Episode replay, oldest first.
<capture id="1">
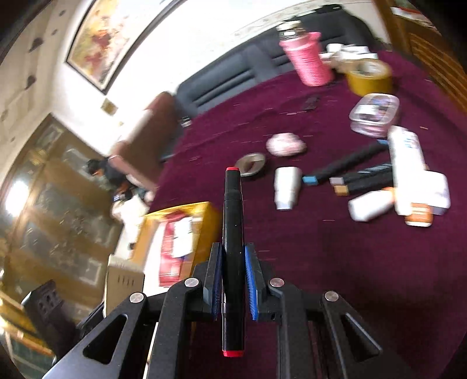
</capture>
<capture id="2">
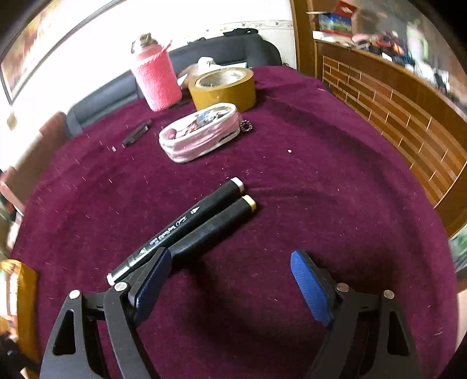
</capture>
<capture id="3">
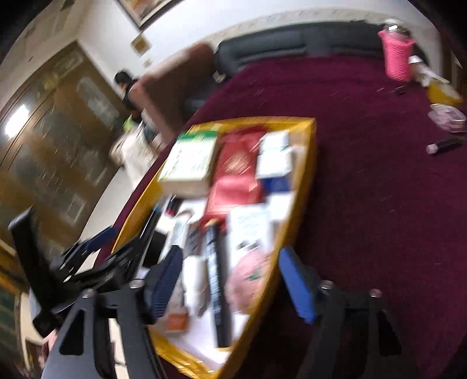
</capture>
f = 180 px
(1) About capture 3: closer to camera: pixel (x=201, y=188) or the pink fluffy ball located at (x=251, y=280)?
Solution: pink fluffy ball located at (x=251, y=280)
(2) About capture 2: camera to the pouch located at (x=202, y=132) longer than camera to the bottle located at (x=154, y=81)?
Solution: No.
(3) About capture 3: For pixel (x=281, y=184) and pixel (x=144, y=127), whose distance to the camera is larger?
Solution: pixel (x=144, y=127)
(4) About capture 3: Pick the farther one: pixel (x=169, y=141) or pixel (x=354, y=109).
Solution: pixel (x=169, y=141)
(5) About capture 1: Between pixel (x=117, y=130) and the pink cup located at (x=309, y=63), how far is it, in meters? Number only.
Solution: 2.851
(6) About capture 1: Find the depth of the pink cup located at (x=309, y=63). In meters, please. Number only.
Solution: 0.298
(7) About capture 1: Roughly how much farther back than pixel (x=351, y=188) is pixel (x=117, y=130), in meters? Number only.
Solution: 2.029
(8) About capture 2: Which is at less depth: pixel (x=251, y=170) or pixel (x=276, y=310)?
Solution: pixel (x=276, y=310)
